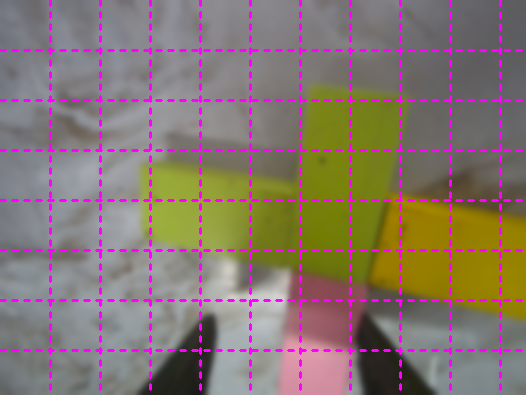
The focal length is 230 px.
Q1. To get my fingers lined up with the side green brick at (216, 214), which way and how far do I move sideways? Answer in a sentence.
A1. The left/right gap between the gripper fingers and the side green brick at (216, 214) measures 26 millimeters left.

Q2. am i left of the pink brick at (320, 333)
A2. Yes

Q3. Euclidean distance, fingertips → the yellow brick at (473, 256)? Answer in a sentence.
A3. The gap from the gripper tips to the yellow brick at (473, 256) is around 72 millimeters.

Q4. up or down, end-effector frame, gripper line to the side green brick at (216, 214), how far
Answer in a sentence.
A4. Measured in the wrist cam image, the side green brick at (216, 214)'s vertical distance from the end effector's aim line is 46 millimeters up.

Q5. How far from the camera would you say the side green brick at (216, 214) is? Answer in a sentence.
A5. The range from the camera to the side green brick at (216, 214) is 83 millimeters.

